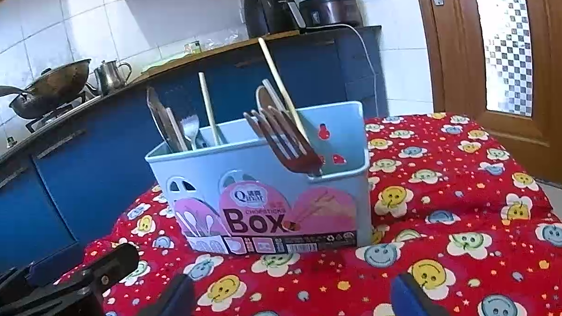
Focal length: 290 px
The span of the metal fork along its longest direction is 5.4 centimeters.
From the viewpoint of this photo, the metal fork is 17.7 centimeters away.
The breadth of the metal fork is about 2.1 centimeters.
